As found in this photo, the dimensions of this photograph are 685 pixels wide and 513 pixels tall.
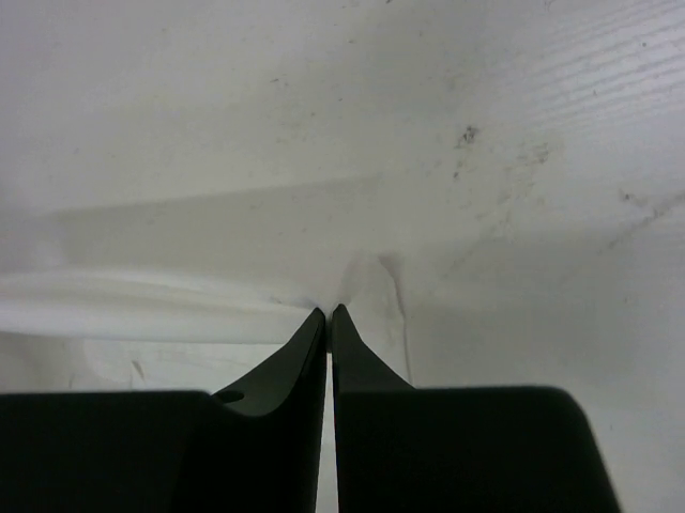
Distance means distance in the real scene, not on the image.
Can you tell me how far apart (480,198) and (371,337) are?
0.313ft

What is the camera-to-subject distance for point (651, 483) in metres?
0.176

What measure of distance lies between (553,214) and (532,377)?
0.076 meters

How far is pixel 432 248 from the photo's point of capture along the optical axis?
208 mm

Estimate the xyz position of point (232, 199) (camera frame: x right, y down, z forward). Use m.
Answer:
(-0.072, -0.039, 0.271)

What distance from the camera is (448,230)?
0.202 m

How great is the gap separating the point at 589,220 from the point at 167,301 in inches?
11.33

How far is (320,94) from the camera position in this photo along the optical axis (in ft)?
0.739

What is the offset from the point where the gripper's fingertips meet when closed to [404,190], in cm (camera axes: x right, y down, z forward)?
(3.5, -5.4, 6.1)

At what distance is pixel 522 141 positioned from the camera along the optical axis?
0.586 ft

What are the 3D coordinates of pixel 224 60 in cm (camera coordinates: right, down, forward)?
(-7.3, -12.3, 25.6)

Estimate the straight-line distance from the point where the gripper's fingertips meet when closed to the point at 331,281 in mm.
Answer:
94

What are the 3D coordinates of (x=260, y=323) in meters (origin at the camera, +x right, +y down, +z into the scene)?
(-0.055, 0.041, 0.277)

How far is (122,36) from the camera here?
30.1cm

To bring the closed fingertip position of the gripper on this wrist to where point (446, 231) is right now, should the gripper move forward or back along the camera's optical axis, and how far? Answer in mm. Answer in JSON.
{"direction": "forward", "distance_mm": 53}

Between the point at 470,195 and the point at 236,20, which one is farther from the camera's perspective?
the point at 236,20

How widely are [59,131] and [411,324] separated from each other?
35.4 centimetres

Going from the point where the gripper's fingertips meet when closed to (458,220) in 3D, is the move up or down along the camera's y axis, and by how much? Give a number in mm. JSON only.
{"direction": "up", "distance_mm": 38}

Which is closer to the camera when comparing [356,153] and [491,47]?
[491,47]

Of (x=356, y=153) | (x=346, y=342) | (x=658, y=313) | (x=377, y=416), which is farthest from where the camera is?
(x=356, y=153)

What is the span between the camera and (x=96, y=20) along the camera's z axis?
31.3 centimetres

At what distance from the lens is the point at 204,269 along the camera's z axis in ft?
0.978

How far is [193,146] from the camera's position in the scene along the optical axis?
11.13 inches

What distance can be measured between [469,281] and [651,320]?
0.240 feet

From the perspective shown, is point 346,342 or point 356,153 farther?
point 356,153

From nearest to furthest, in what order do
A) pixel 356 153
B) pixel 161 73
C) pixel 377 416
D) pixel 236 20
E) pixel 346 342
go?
pixel 377 416
pixel 346 342
pixel 356 153
pixel 236 20
pixel 161 73

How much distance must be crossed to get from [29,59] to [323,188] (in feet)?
1.093
